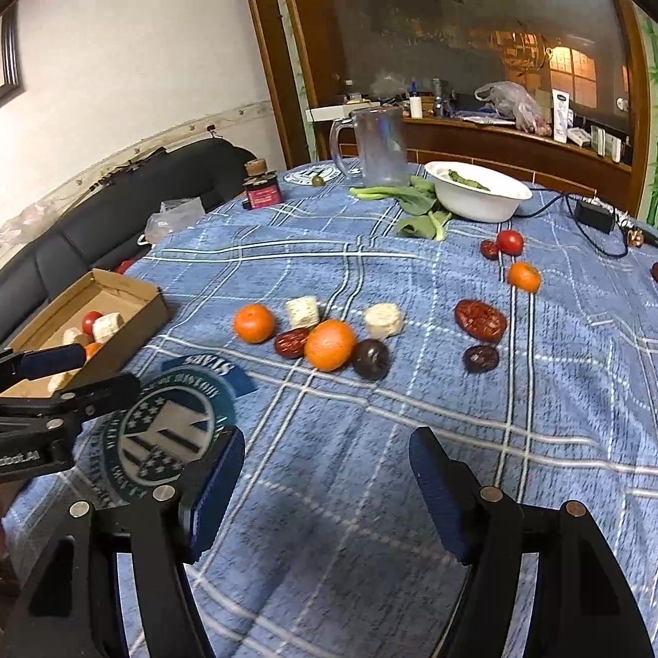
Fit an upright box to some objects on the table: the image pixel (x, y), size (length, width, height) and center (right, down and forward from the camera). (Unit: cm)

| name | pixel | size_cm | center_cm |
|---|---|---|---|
| dark brown round fruit | [371, 359] | [2.2, 2.0, 2.3] | [2.8, 2.3, 20.1] |

